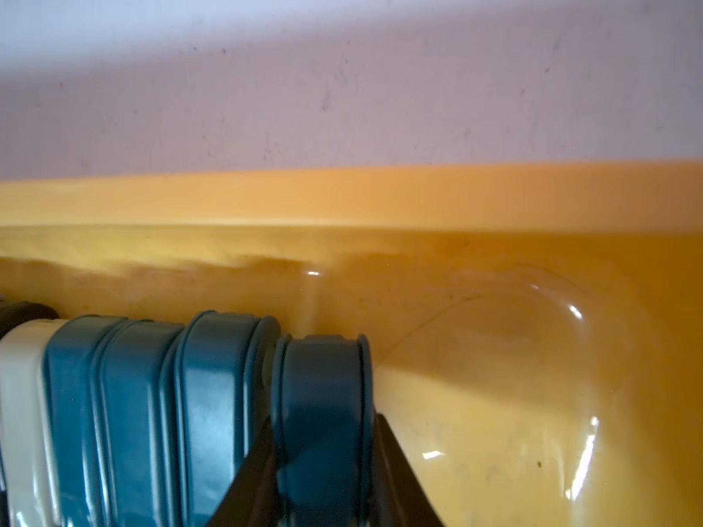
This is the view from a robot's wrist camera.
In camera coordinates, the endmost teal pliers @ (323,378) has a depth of 8 centimeters.
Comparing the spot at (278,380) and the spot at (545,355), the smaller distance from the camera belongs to the spot at (278,380).
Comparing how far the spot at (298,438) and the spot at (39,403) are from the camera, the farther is the spot at (39,403).
